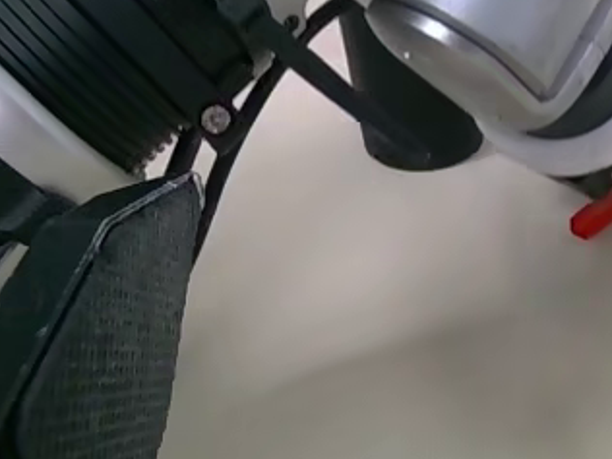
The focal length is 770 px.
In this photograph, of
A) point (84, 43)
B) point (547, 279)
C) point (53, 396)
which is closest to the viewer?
point (53, 396)

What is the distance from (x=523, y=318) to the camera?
0.840ft

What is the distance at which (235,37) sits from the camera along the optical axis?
0.518 feet

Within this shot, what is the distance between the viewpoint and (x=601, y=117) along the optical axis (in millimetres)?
210

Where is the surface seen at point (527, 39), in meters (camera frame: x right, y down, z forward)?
(0.050, -0.043, 0.167)

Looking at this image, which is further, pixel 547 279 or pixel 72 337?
pixel 547 279

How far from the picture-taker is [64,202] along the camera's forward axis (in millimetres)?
158

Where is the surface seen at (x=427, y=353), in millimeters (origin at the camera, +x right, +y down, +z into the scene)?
(40, 40, 252)

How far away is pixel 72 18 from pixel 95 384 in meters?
0.097

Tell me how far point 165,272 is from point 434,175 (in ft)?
0.860

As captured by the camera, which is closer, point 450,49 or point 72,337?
point 72,337

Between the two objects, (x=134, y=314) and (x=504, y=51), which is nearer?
(x=134, y=314)

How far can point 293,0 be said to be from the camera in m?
0.162

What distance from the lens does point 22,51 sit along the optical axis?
0.148 meters

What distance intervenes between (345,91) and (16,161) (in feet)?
0.224

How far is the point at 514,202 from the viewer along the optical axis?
31.2 centimetres

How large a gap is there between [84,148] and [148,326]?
0.080m

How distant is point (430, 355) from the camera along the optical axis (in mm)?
252

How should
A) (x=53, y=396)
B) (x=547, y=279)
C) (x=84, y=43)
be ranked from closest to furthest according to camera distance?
(x=53, y=396)
(x=84, y=43)
(x=547, y=279)

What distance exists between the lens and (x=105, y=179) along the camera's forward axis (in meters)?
0.160

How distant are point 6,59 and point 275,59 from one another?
2.16 inches

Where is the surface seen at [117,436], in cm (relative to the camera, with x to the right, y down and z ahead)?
(-1.8, 2.0, 7.7)
